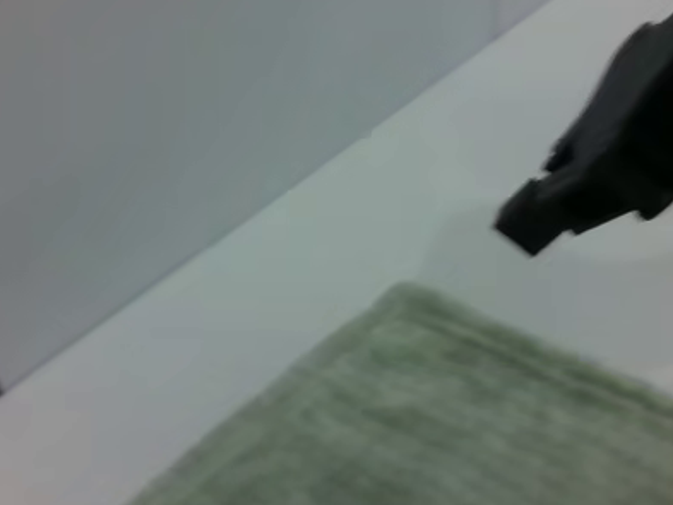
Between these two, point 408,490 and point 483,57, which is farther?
point 483,57

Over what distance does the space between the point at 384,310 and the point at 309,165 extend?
0.133 m

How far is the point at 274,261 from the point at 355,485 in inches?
6.06

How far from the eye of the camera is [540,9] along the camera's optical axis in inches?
27.66

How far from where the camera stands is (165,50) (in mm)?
475

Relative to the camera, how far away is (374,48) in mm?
588

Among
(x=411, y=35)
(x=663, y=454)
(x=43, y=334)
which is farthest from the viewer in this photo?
(x=411, y=35)

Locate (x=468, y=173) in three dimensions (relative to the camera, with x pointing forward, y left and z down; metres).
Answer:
(0.566, -0.070, -0.042)

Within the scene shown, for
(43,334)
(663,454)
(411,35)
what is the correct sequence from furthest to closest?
(411,35)
(43,334)
(663,454)

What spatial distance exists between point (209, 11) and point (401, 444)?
0.219 meters

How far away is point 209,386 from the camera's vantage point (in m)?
0.465

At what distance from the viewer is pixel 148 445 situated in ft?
1.447

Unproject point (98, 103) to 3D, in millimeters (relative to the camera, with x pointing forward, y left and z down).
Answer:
(457, 106, -66)

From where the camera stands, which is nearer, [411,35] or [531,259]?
[531,259]

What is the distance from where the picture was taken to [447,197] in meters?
0.552

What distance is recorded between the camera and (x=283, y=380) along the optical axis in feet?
1.500

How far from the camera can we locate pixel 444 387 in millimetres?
442

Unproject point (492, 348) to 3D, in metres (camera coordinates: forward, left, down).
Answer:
(0.455, -0.066, 0.041)

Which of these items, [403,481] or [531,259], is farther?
[531,259]

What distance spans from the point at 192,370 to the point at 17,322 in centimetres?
8.3

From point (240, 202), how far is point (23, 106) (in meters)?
0.150

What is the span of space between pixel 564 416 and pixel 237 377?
14.1 cm

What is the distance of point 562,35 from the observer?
672 mm
